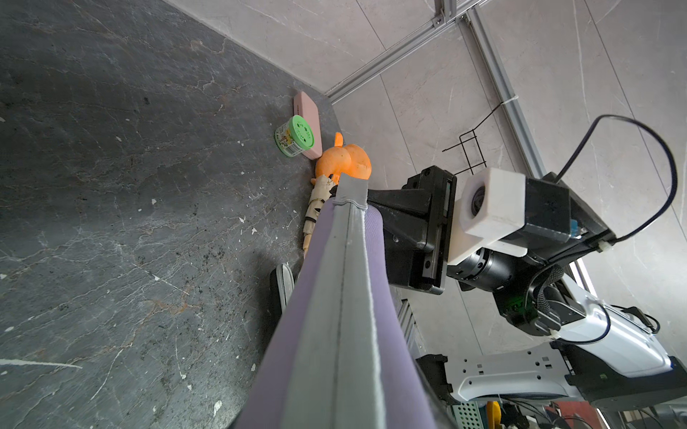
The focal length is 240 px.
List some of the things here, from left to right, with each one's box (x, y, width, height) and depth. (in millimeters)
- green-lidded plastic jar: [274, 115, 40, 42]; 468 mm
- pink box: [293, 91, 29, 69]; 580 mm
- orange plush toy: [311, 132, 60, 53]; 629 mm
- black wire rack: [442, 103, 63, 73]; 717 mm

